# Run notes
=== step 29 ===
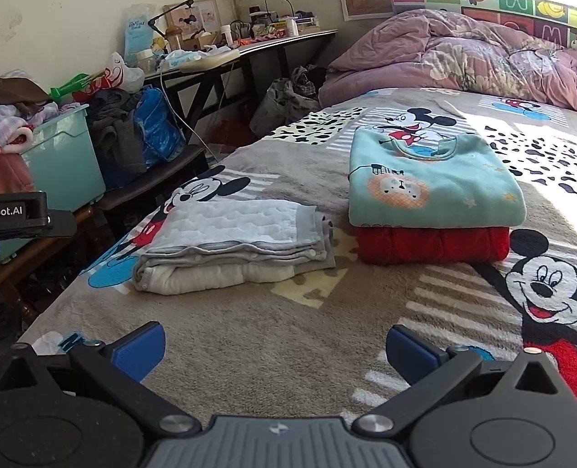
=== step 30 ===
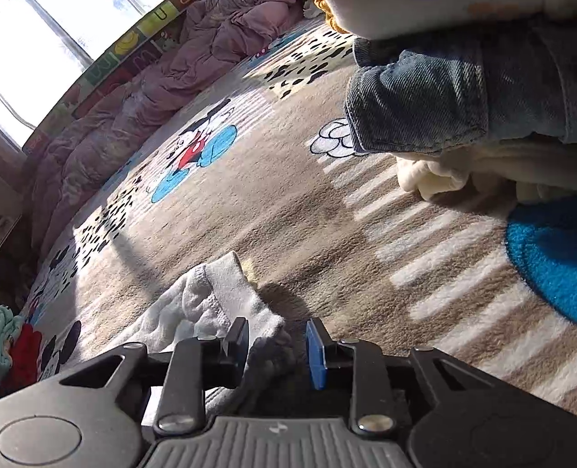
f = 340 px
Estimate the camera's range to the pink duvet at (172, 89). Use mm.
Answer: approximately 1126 millimetres
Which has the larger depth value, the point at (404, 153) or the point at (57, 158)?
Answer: the point at (57, 158)
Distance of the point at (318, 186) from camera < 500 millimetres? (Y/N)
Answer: Y
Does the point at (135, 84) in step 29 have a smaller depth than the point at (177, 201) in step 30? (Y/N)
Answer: N
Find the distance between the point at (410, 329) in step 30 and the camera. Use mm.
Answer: approximately 149 millimetres
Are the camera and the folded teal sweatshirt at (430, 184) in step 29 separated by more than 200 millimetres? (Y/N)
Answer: Y
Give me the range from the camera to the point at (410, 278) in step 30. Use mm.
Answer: approximately 168 millimetres
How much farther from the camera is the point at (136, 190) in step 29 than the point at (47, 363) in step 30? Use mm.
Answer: 623 millimetres
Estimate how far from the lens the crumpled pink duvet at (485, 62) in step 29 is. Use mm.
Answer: approximately 993 millimetres
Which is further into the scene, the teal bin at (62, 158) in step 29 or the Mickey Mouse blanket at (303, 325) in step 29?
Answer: the teal bin
